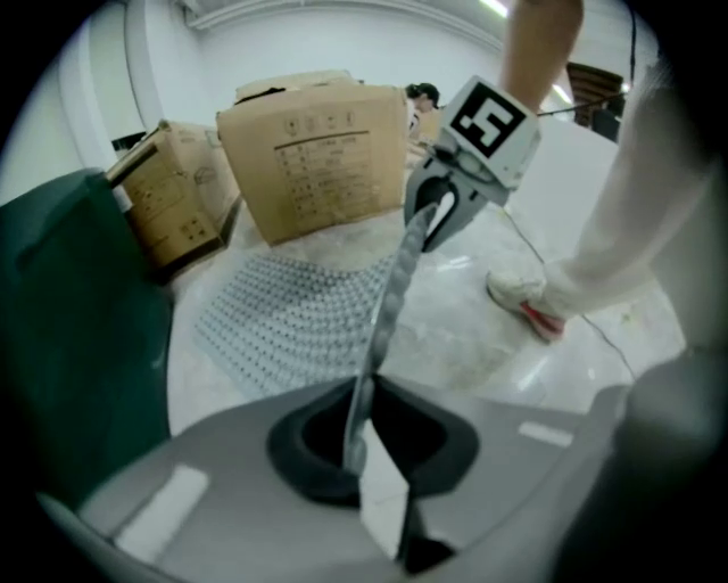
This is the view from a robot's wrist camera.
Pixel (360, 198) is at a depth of 572mm.
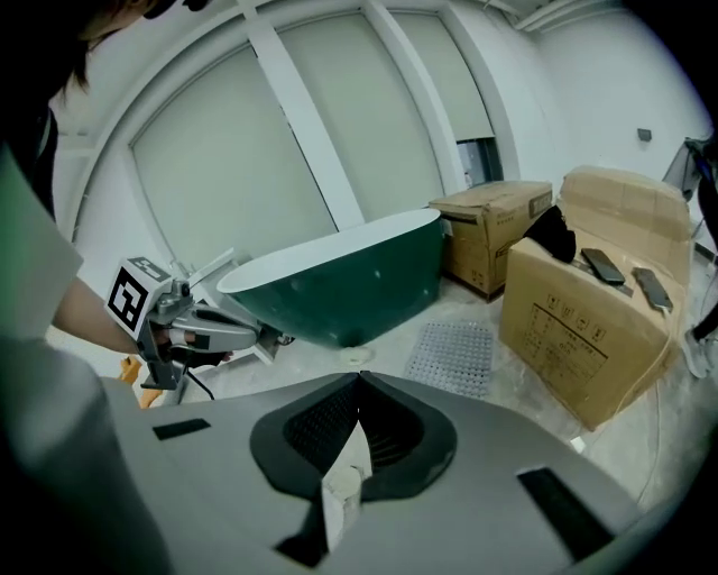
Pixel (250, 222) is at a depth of 1193mm.
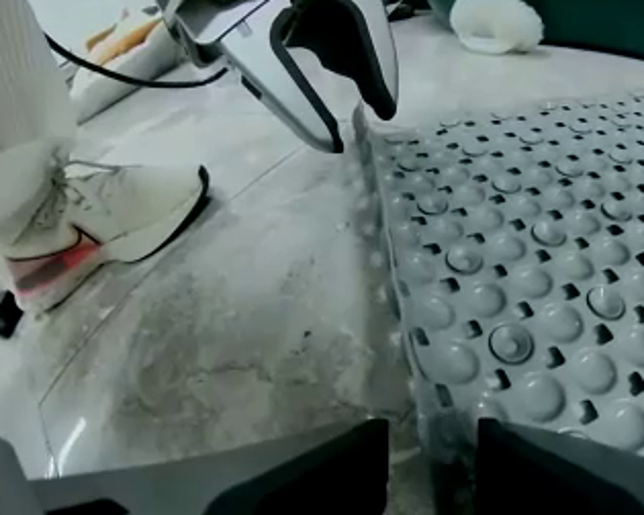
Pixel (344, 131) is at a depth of 325mm.
